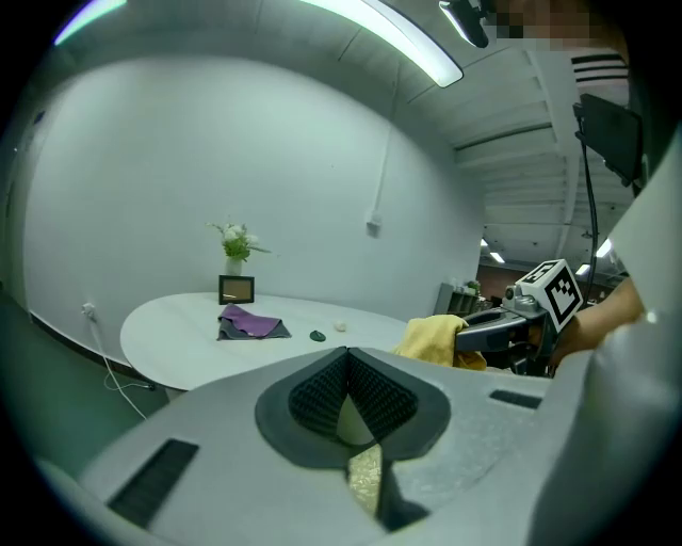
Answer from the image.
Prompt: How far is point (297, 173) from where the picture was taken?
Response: 30.3 in

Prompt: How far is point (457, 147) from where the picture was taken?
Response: 51.8 in

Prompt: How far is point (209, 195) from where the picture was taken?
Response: 23.6 in

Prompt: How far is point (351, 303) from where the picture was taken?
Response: 40.7 in

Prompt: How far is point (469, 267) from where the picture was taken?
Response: 68.6 in

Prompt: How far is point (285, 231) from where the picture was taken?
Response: 31.3 in

